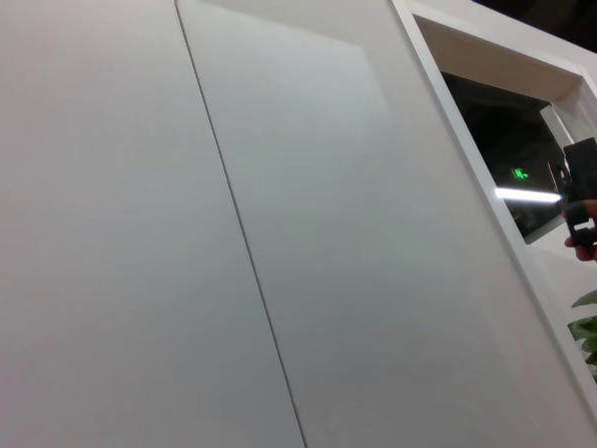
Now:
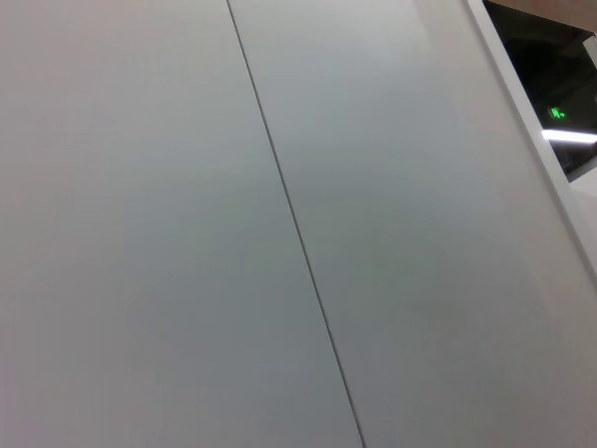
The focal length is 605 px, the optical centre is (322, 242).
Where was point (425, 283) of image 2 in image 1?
[388, 347]
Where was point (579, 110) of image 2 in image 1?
[541, 172]
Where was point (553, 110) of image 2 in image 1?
[516, 171]
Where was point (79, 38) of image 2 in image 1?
[50, 111]
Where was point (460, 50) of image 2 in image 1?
[421, 121]
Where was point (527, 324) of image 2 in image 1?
[489, 387]
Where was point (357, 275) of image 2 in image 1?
[320, 340]
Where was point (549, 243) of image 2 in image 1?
[509, 305]
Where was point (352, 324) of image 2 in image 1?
[315, 390]
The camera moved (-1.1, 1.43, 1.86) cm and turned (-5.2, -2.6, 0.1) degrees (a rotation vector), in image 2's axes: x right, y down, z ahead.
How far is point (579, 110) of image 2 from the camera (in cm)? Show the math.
In image 1: (541, 172)
Lens distortion: small
With the camera's turn undone = (541, 172) rotated by (5.2, 2.6, -0.1) degrees = (576, 113)
Disparity in x = 576 − 579 = -3 px, too small to triangulate
Depth by eye ≈ 630.9 cm
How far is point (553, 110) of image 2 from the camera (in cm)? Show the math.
In image 1: (516, 171)
Lens distortion: small
With the camera's turn undone = (516, 171) rotated by (5.2, 2.6, -0.1) degrees = (550, 113)
Disparity in x = 550 − 553 = -3 px, too small to triangulate
Depth by eye ≈ 626.4 cm
